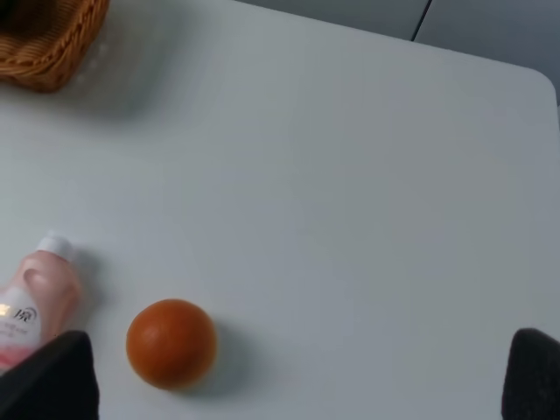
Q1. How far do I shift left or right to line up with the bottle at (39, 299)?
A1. 0.184m left

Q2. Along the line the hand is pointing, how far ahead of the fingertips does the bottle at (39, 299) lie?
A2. 0.248m

